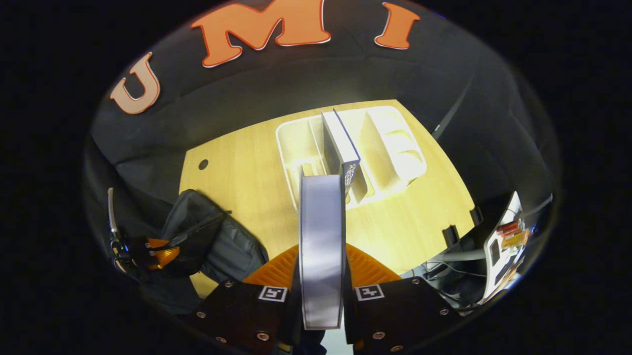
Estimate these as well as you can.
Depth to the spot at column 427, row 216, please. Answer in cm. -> I'd say 42.8 centimetres.
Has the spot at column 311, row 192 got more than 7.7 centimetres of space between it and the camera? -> Yes
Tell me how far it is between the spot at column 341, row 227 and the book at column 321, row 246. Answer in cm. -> Around 2.3 centimetres, point to point.
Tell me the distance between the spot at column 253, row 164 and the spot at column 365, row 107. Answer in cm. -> 56.7 centimetres or so.
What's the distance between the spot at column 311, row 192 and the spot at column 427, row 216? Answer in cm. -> Around 49.6 centimetres, point to point.
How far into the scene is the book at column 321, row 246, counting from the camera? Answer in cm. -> I'd estimate 11.4 centimetres.
